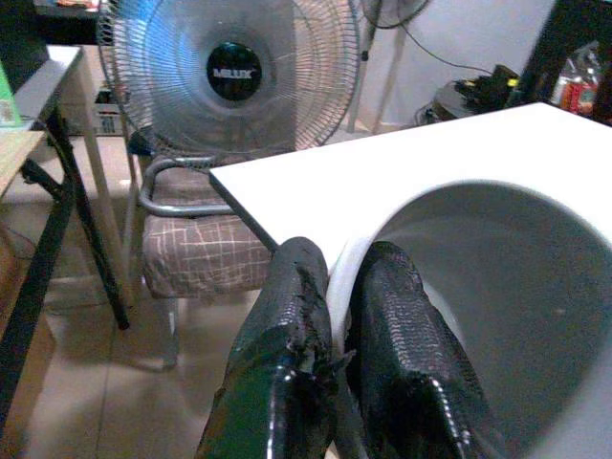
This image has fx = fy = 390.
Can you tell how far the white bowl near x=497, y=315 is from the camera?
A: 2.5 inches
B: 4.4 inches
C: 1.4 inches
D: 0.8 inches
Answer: B: 4.4 inches
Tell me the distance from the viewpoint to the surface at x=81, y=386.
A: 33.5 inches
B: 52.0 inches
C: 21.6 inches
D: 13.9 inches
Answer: A: 33.5 inches
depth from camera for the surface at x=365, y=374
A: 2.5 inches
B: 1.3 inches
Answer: A: 2.5 inches
